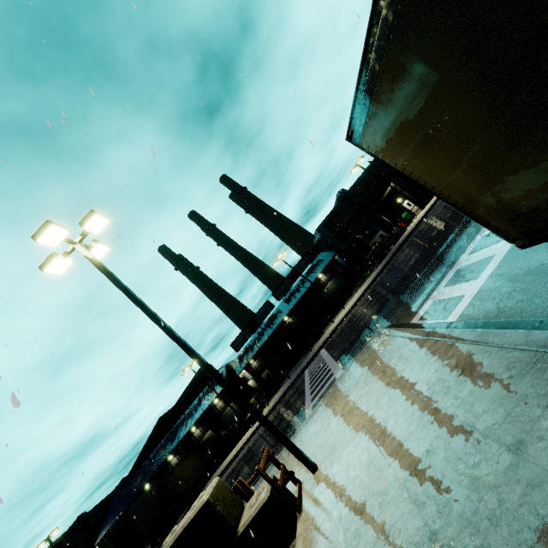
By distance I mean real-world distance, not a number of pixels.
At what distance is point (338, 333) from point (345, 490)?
63.0 feet

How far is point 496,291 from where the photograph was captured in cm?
598

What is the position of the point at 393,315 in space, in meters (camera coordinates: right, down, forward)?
(5.27, 1.83, 12.08)

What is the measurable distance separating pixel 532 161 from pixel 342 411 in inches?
306

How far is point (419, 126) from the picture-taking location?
10.3ft

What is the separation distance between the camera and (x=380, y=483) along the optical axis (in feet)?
14.4

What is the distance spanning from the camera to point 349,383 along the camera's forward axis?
9688mm

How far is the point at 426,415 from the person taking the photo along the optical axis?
457 centimetres

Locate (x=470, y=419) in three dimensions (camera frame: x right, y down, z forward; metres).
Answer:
(2.64, 1.96, 3.69)

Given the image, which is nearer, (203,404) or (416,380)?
(416,380)

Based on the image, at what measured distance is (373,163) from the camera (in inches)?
1686

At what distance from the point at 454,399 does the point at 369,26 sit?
4.98 m

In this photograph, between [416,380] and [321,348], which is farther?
[321,348]

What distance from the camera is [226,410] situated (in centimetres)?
3984

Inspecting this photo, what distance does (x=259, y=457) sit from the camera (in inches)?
637

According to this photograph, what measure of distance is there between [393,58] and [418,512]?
16.9 feet

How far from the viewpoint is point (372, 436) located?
5.66 m

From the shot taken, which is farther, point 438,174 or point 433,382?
point 433,382

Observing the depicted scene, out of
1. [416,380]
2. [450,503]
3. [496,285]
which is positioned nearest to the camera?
[450,503]

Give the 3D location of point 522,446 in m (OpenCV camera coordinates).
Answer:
(2.57, 1.78, 2.83)

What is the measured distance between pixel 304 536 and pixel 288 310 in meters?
36.4

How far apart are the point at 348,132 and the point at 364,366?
7934mm

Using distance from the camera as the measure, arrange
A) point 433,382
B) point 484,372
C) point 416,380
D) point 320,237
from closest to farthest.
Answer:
1. point 484,372
2. point 433,382
3. point 416,380
4. point 320,237
